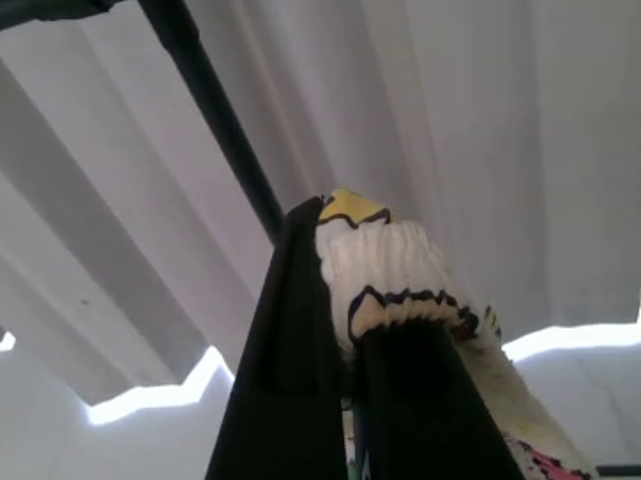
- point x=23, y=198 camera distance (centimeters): 96
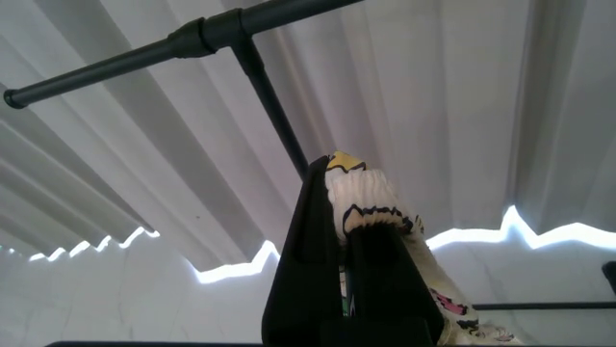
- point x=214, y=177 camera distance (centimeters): 112
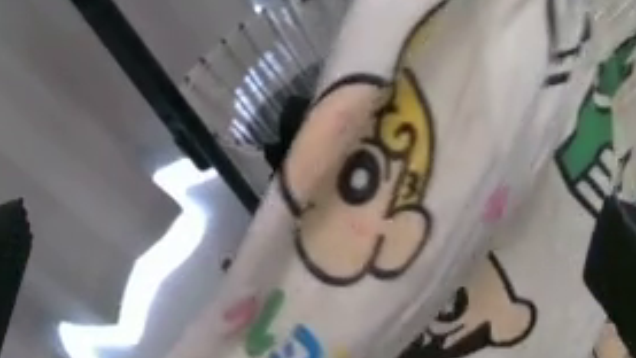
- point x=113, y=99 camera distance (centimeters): 128
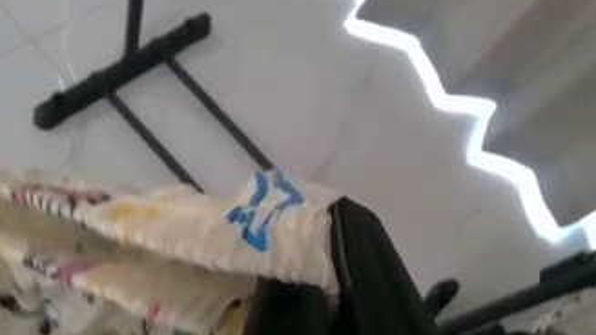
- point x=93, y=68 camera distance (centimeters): 114
